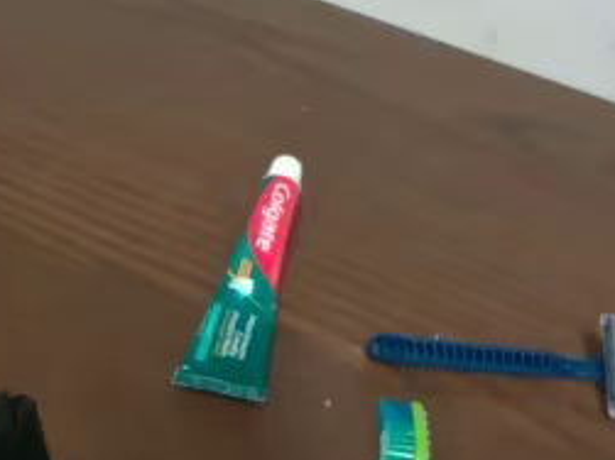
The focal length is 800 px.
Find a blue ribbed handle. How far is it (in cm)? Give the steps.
Pixel: (395, 351)
Endpoints: (368, 347), (602, 369)
Size in the image = √((602 − 368)² + (369 − 347)²) = 235 px
True size ≈ 10.6 cm
Distance = focal length × true size ÷ size in the image = 800 × 10.6 ÷ 235 = 36.1 cm
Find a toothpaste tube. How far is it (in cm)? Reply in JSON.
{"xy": [221, 368], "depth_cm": 29.6}
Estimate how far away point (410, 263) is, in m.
0.39
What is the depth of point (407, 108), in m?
0.53
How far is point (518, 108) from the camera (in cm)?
56.7
